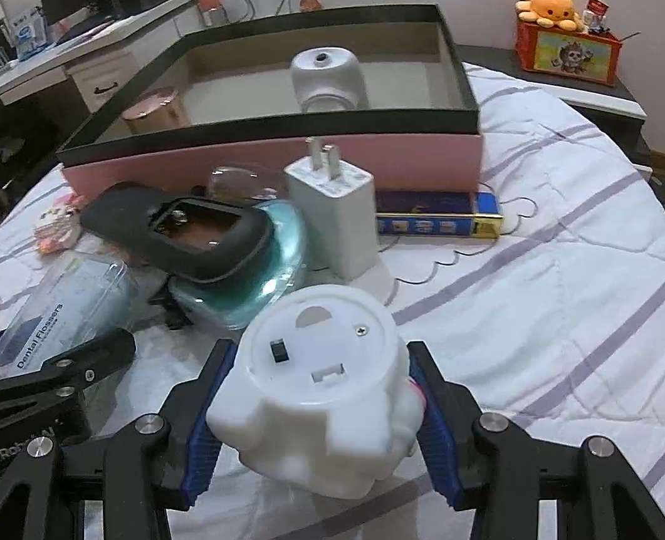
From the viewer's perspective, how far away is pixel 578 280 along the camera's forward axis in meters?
0.160

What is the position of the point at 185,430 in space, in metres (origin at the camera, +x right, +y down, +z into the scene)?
(-0.032, 0.035, 0.075)

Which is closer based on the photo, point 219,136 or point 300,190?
point 300,190

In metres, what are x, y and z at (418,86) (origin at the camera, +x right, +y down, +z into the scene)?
(0.074, -0.153, 0.294)

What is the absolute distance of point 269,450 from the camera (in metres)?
0.085

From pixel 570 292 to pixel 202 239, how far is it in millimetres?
168

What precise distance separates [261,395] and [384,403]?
0.027 metres

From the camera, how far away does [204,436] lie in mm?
79

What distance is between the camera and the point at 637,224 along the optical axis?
0.173m

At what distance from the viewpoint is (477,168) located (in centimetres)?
18.4

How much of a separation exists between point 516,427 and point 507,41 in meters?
1.404

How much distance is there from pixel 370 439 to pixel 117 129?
316mm

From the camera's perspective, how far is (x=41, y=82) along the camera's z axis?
969mm

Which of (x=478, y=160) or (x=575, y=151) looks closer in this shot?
(x=478, y=160)

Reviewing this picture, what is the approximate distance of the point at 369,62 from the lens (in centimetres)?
33.5

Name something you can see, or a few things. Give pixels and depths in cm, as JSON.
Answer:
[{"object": "white bear-shaped lamp", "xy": [318, 383], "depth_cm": 8.3}, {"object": "pink storage box", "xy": [274, 157], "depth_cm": 19.8}]

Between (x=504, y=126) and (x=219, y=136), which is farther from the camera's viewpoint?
(x=504, y=126)

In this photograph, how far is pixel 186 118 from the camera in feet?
0.842
